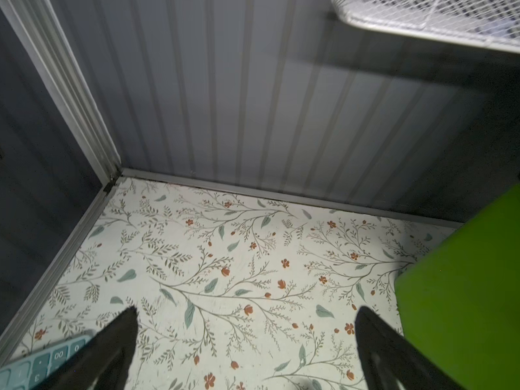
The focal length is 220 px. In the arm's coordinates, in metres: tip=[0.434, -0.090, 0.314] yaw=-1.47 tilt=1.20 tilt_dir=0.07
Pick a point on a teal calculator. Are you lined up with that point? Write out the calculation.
Teal calculator: pixel (44, 365)
Where the gripper would land if lowered straight down: (227, 381)
Gap right in the image ~ -0.248 m
Gap up in the image ~ 0.016 m
Image right, in the arm's axes = (cos(yaw), sin(yaw)) = (cos(-1.47), sin(-1.47)) = (0.101, -0.995)
Image up, in the arm's axes = (-sin(yaw), cos(yaw)) = (0.995, 0.101)
Move = gap right * image right + gap up * image up = -0.248 * (0.101, -0.995) + 0.016 * (0.995, 0.101) = (-0.009, 0.248) m
Target = tip + move = (0.434, -0.090) + (-0.009, 0.248) = (0.425, 0.158) m
Length of the move = sqrt((-0.009)**2 + 0.248**2) = 0.248 m
Lined up (within 0.02 m)? 0.248 >= 0.02, so no
